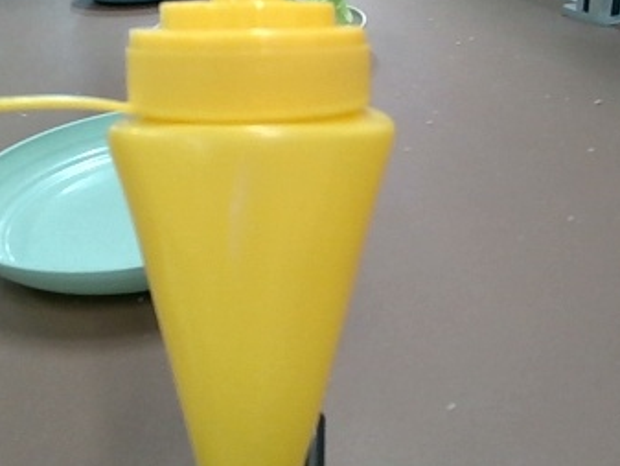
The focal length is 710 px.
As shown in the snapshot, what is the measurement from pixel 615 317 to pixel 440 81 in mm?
305

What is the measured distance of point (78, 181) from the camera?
0.419 m

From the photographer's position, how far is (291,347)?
0.337 feet

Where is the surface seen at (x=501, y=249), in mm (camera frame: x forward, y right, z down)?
(342, 92, 8)

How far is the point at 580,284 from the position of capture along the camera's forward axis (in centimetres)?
31.3

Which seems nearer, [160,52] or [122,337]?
[160,52]

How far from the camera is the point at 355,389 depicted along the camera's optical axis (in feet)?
0.875

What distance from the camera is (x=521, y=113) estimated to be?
0.487 meters

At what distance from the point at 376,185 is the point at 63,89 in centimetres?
55.6

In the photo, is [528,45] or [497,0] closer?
[528,45]

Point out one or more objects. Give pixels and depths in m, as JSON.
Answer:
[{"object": "yellow squeeze bottle", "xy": [249, 175], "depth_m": 0.092}, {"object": "mint-green plate", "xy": [45, 210], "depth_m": 0.392}]

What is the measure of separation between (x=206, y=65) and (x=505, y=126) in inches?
16.03

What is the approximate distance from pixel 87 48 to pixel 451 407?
58.3 centimetres

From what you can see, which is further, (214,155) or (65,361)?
(65,361)

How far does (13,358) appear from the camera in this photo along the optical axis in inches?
11.61

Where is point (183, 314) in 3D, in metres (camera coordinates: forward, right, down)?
(0.101, -0.018, 0.011)

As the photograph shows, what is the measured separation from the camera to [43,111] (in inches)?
21.62

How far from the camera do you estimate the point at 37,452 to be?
25.1 cm
